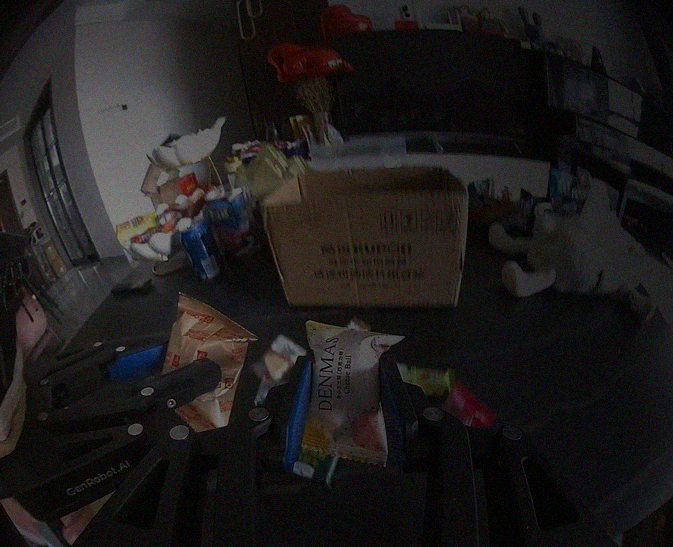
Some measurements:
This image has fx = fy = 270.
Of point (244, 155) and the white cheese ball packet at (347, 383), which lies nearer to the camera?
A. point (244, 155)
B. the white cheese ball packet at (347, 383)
B
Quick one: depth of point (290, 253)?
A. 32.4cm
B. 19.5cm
A
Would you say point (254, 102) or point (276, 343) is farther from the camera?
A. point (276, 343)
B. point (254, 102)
B
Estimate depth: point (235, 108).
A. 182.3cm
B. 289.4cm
B
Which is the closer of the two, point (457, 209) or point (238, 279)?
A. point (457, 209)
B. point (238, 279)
A
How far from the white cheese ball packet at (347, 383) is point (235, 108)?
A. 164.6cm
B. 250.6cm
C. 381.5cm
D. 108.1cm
C
